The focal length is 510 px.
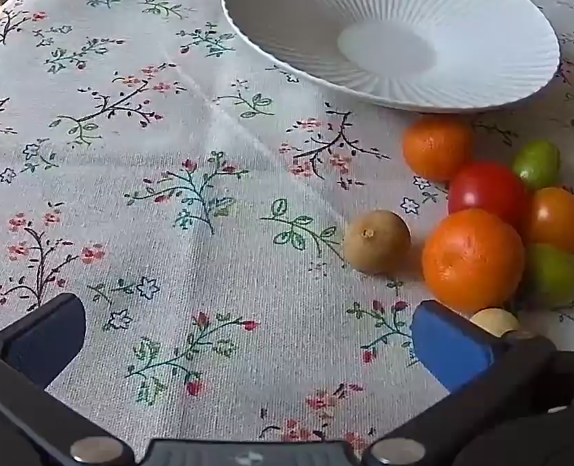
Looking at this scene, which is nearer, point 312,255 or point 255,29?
point 312,255

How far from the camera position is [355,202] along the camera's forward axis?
23.4 cm

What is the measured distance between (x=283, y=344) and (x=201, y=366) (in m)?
0.032

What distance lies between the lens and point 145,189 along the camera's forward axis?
0.231 meters

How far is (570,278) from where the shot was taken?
0.631ft

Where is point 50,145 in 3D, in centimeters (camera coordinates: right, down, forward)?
(-12.1, -4.3, 24.0)

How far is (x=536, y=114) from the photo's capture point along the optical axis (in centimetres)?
28.2

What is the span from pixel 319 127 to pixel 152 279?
11.7 centimetres

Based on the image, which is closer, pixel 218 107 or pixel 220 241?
pixel 220 241

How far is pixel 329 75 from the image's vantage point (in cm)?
25.3

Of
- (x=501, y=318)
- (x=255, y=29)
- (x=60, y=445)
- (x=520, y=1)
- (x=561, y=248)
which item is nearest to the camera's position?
(x=60, y=445)

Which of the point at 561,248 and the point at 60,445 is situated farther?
the point at 561,248

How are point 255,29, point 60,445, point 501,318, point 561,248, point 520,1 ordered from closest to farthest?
point 60,445
point 501,318
point 561,248
point 255,29
point 520,1

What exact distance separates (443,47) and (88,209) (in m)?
0.239

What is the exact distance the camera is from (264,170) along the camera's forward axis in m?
0.242

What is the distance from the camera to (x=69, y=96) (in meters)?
0.267

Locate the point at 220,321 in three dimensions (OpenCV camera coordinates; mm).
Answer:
(-25, 34, 194)

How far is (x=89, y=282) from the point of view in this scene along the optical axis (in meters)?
0.197

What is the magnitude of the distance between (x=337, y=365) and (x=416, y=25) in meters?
0.244

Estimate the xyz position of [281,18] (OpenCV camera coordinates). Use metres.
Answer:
(-0.002, -0.130, 0.293)

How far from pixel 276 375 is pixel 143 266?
2.81 inches

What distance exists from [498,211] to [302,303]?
0.092m

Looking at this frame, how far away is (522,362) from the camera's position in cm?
8.3
